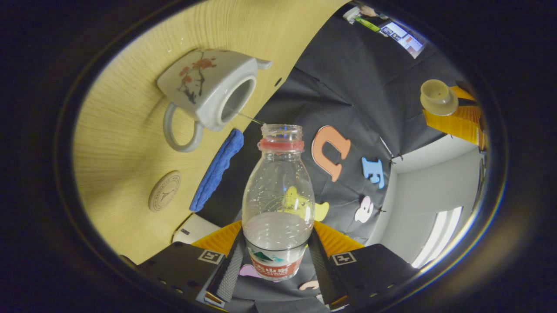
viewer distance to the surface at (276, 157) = 103 millimetres
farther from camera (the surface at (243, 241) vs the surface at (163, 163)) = the surface at (163, 163)
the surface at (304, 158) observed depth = 783 millimetres
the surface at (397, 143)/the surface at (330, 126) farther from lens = the surface at (397, 143)
